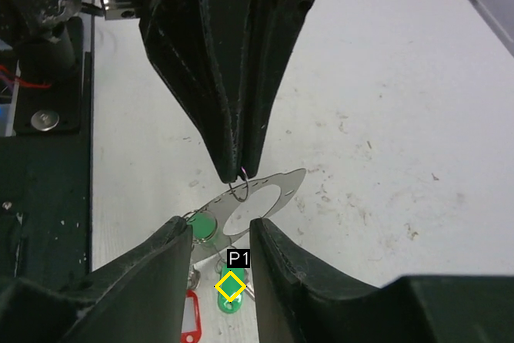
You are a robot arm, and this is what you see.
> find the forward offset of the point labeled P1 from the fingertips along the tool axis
Around 0.043 meters
